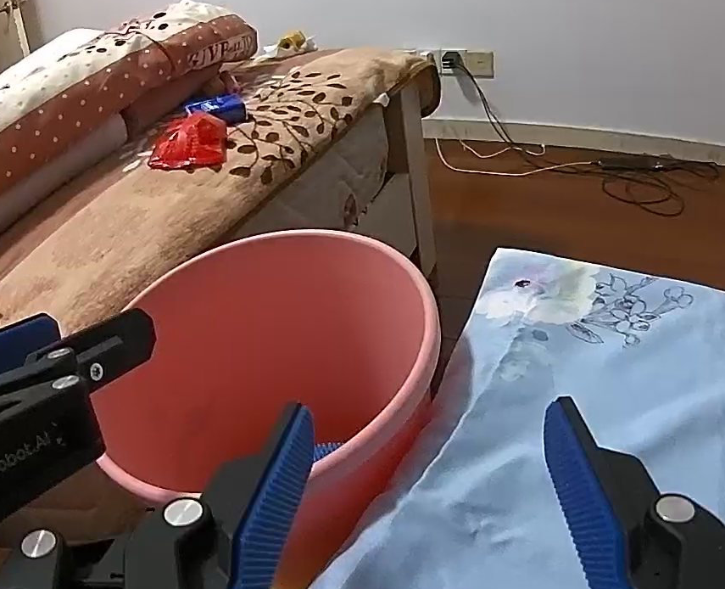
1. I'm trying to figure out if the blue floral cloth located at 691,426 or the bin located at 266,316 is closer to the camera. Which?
the blue floral cloth
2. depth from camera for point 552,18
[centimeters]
137.9 centimeters
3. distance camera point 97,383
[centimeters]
14.2 centimeters
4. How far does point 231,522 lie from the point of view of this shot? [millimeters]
80 millimeters
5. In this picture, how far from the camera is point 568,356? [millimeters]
290 millimeters
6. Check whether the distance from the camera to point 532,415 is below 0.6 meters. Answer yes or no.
yes
